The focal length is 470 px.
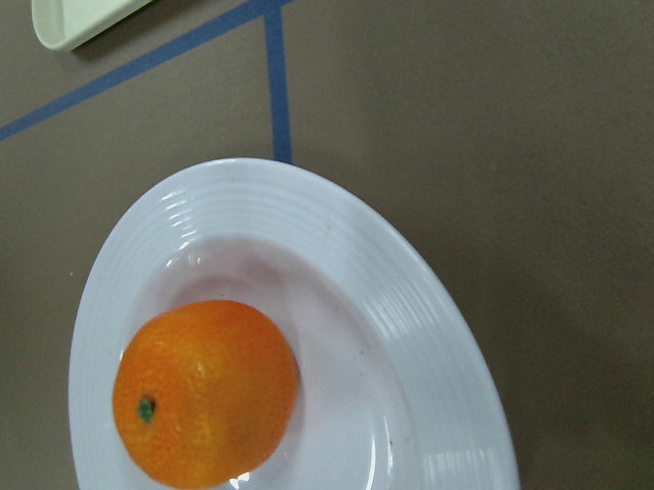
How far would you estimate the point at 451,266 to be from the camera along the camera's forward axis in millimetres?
171

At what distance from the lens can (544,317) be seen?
154mm

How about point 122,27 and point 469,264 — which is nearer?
point 469,264

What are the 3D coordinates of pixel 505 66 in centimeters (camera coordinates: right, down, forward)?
(6.0, -6.0, 16.1)

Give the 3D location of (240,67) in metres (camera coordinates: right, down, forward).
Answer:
(-0.042, -0.085, 0.228)

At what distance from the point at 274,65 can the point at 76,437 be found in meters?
0.215

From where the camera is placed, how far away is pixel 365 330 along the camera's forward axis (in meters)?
0.166

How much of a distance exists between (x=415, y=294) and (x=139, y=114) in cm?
20.8

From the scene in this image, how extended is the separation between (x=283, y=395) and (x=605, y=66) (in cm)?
16.0

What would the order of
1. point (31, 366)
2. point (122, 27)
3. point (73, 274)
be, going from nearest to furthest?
1. point (122, 27)
2. point (73, 274)
3. point (31, 366)

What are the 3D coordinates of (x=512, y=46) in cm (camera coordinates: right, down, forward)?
(6.2, -6.7, 16.0)

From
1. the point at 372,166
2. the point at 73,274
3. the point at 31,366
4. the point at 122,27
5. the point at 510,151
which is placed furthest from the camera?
the point at 31,366

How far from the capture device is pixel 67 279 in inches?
12.46

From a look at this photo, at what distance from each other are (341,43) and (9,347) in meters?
0.345

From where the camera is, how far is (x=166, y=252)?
21.3 cm

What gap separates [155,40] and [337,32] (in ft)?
0.403

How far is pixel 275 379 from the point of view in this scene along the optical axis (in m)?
0.184

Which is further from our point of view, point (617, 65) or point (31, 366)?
point (31, 366)

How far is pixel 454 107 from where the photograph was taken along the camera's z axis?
0.559 feet

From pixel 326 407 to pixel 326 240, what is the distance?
0.076 m

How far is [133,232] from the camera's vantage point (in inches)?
8.64

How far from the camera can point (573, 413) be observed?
0.149 meters

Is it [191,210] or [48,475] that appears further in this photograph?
[48,475]
